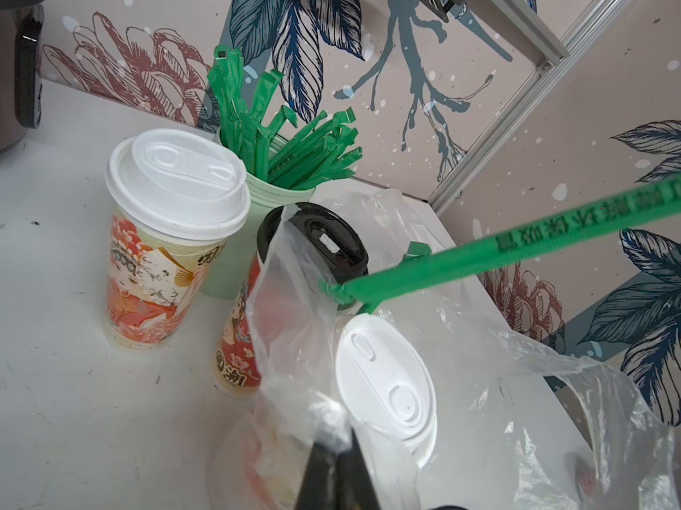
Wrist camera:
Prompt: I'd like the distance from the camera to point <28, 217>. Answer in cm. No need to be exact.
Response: 33 cm

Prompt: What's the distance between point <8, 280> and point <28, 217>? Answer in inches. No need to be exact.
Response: 3 in

